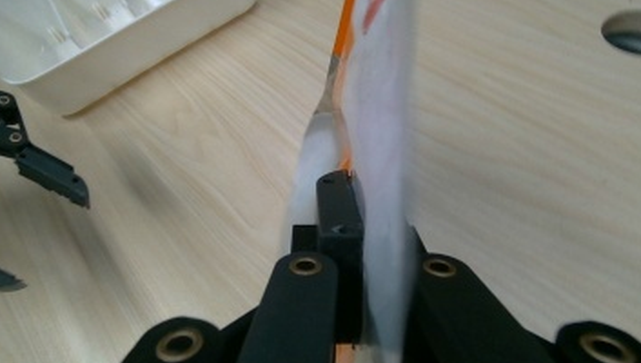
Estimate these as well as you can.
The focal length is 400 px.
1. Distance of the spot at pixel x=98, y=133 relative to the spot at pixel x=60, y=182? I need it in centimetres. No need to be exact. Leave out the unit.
13
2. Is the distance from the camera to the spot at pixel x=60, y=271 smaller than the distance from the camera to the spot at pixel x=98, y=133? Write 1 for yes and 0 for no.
1
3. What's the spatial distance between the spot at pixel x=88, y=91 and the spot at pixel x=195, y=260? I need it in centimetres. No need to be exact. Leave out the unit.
18
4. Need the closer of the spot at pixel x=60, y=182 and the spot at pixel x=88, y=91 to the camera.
spot at pixel x=60, y=182
